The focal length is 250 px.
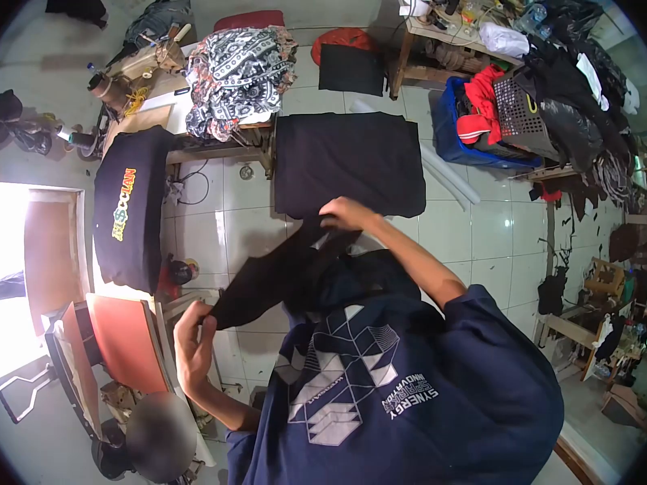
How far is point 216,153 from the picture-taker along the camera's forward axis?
1.200 metres

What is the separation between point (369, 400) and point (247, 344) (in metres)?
1.548

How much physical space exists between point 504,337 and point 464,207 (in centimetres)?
146.8

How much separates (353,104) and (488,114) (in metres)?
0.834

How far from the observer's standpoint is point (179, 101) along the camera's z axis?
0.748 meters

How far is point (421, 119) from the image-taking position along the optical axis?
4.660 ft

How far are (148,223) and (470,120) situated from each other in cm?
147.6

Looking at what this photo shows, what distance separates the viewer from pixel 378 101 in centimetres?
137.6

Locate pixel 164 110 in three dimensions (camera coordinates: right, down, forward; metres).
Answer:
(-0.632, -0.527, 0.733)

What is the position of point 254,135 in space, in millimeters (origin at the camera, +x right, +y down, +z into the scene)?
(-331, -518, 1084)

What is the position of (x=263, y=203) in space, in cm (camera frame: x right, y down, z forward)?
(-37.0, -24.2, 147.8)

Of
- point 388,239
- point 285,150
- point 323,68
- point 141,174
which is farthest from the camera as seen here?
point 323,68

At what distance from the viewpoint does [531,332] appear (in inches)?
62.30

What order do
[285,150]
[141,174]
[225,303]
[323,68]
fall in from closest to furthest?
[225,303] < [141,174] < [285,150] < [323,68]

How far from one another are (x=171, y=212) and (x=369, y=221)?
4.995 feet

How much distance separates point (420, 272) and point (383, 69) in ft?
5.208

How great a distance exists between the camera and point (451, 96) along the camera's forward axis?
1052mm

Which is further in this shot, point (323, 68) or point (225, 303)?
point (323, 68)

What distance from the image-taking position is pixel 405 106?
1.424 metres

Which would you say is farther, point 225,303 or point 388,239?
point 388,239

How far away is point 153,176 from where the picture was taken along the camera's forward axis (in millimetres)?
693

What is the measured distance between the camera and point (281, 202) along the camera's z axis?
95.2 centimetres
